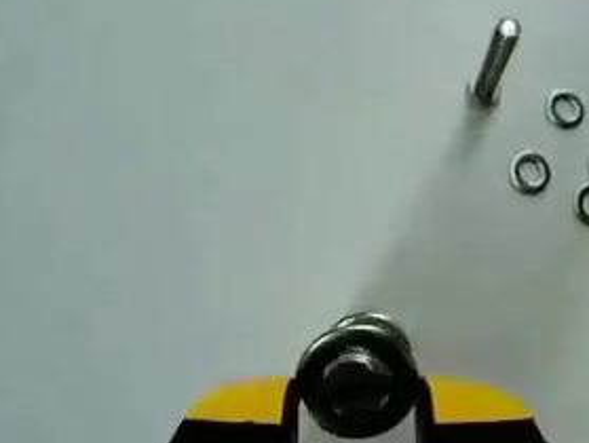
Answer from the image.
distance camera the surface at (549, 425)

Roughly 16.3cm.

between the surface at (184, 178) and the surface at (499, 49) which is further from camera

The surface at (184, 178).

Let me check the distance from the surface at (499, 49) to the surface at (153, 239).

Roughly 17.9cm.

